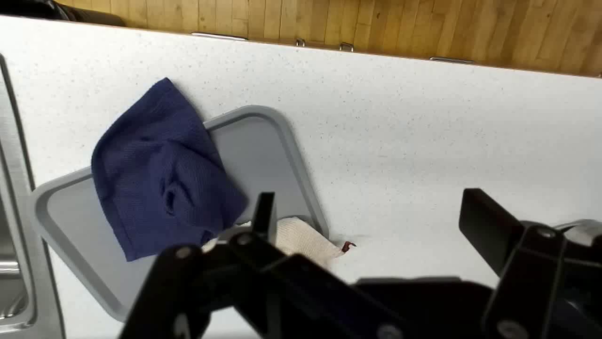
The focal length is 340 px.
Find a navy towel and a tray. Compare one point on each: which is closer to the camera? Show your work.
Navy towel: at (172, 200), depth ≈ 47.7 cm
Tray: at (249, 132), depth ≈ 52.8 cm
Comparison: 47.7 < 52.8
Closer: navy towel
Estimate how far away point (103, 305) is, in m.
0.591
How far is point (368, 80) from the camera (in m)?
0.527
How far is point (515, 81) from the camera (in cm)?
56.5
